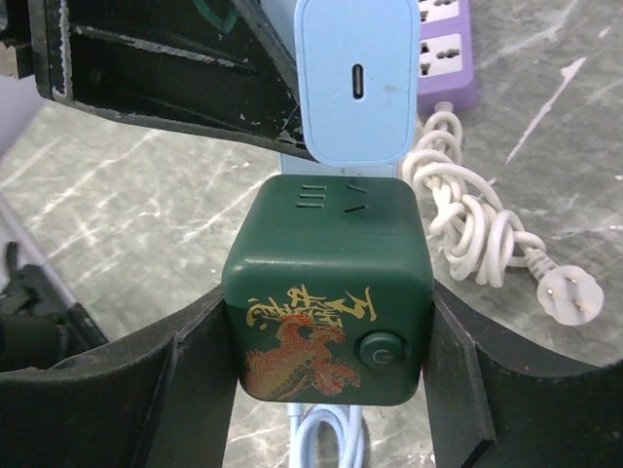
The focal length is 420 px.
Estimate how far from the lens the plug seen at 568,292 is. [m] 0.245 meters
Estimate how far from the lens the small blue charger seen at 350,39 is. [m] 0.097 meters
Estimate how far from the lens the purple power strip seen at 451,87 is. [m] 0.312 meters
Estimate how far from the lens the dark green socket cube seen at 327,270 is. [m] 0.107 meters
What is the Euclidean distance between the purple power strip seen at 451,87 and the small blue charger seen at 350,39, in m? 0.236 meters
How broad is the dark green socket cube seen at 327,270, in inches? 2.1 inches
